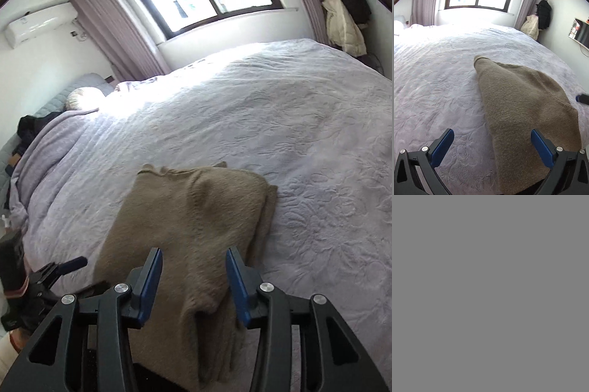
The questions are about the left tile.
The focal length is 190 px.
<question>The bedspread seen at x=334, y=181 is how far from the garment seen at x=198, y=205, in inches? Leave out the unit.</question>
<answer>6.2</answer>
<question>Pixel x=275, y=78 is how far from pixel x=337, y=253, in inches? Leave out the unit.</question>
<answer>18.3</answer>
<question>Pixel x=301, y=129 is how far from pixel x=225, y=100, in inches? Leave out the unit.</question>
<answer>9.9</answer>
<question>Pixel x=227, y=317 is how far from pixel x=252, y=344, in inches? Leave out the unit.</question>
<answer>1.5</answer>
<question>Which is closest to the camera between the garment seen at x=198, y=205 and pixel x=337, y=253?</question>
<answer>pixel x=337, y=253</answer>
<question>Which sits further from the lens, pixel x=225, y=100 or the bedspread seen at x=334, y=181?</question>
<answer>pixel x=225, y=100</answer>
